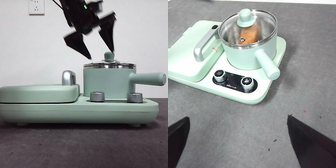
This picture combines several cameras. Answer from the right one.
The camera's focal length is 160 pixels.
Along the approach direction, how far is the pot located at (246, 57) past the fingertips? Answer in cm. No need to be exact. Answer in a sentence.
In the pointing direction, the distance still to close between the jaws and the pot located at (246, 57) is 30 centimetres.
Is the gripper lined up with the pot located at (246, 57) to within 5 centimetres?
Yes
